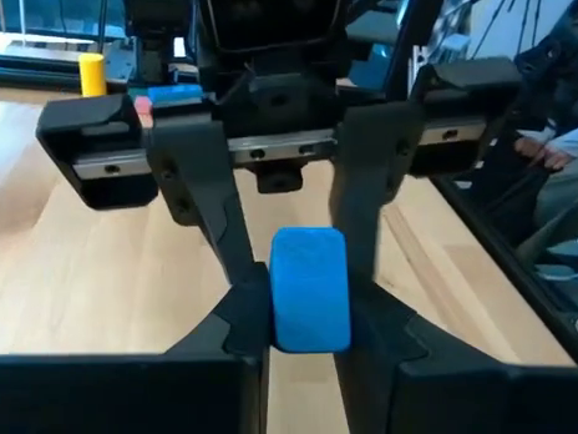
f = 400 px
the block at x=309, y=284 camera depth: 3in
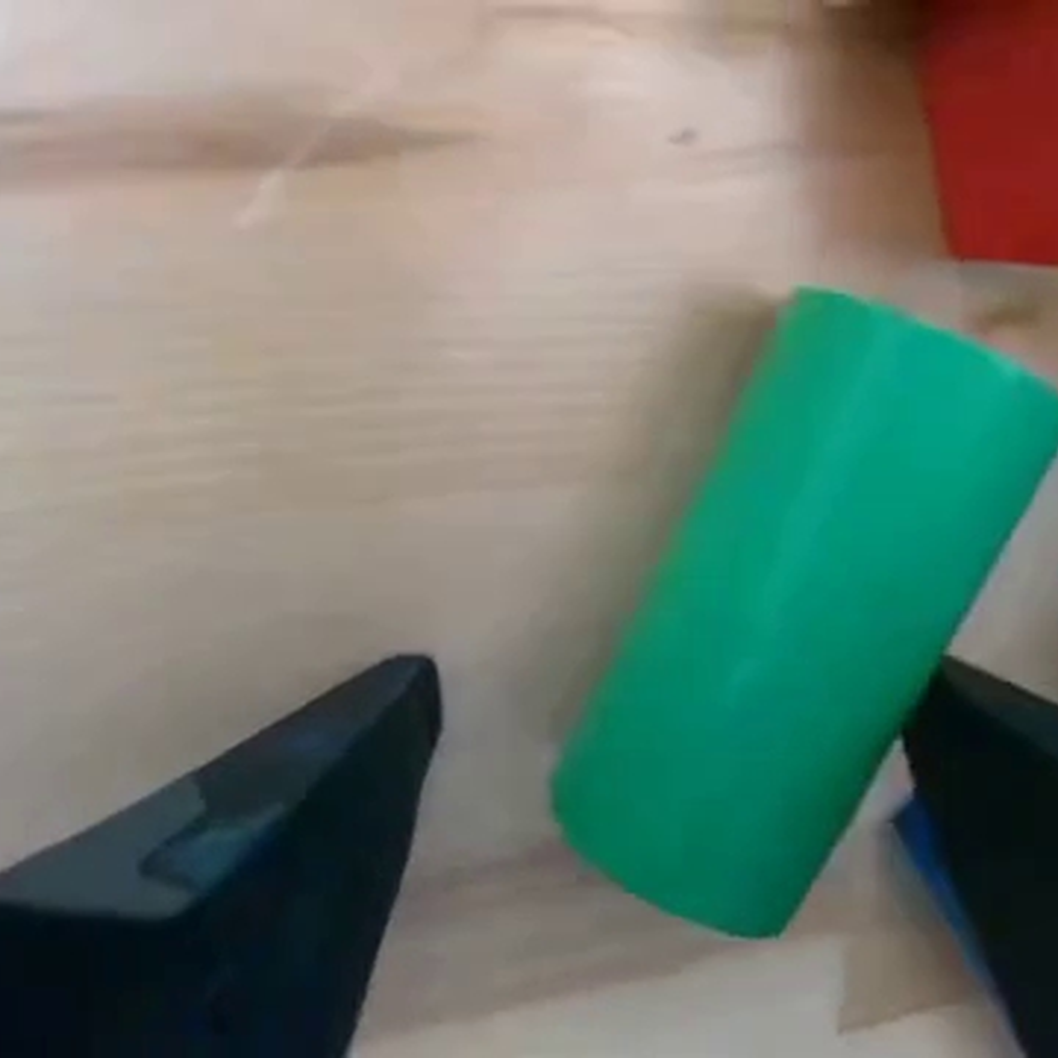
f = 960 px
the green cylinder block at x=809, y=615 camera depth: 3in
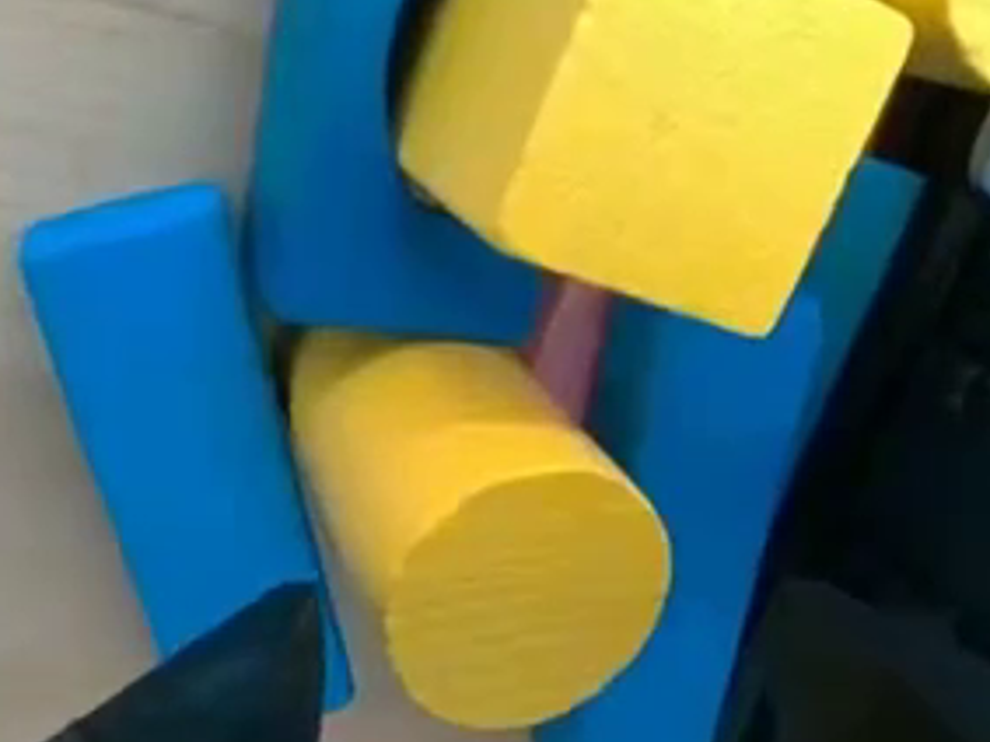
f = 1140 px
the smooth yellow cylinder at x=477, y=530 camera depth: 4in
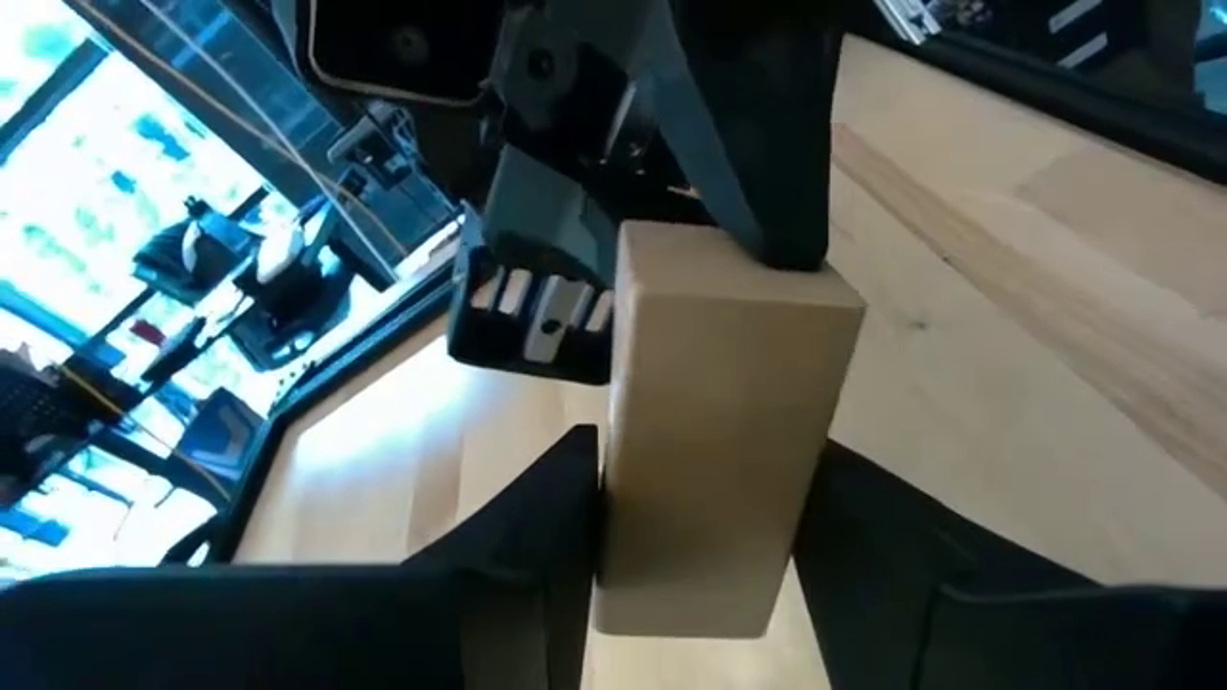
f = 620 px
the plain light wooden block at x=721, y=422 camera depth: 3in
